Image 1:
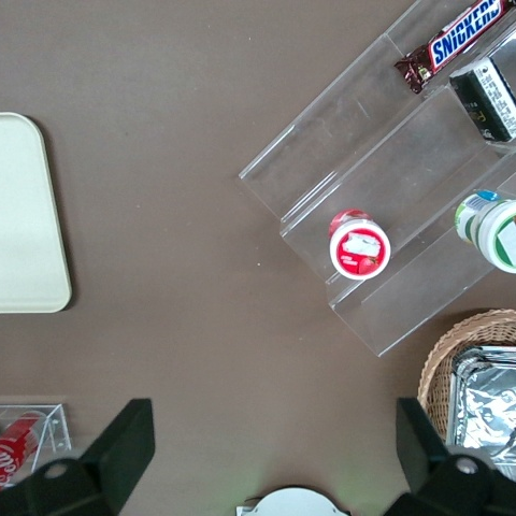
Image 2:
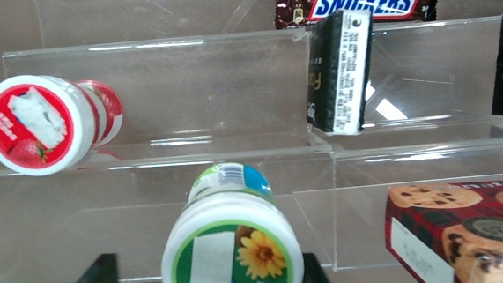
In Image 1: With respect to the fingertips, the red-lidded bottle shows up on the right side of the frame.
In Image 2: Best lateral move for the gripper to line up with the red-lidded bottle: left.
